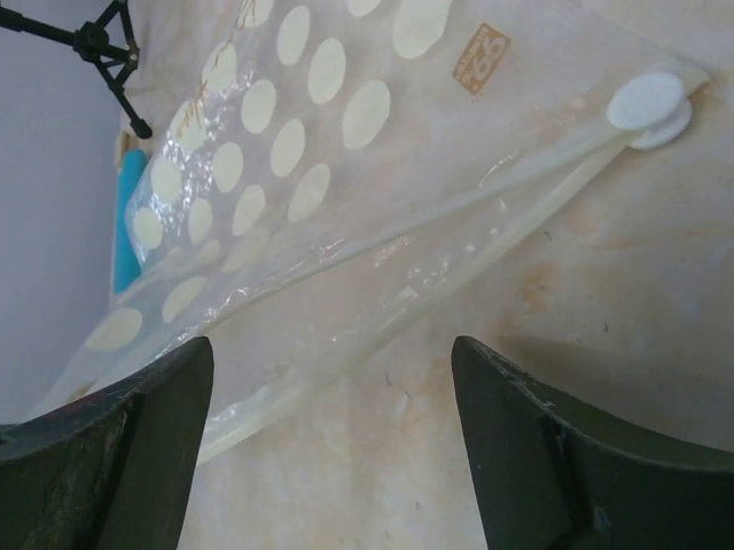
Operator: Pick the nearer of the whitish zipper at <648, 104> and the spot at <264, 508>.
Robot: the whitish zipper at <648, 104>
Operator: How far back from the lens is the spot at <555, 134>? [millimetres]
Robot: about 145 mm
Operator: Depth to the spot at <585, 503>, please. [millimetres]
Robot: about 71 mm
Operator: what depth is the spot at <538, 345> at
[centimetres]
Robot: about 14.3 cm
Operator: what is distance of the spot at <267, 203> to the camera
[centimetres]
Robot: about 28.2 cm
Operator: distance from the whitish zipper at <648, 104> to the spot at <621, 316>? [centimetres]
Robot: about 5.3 cm
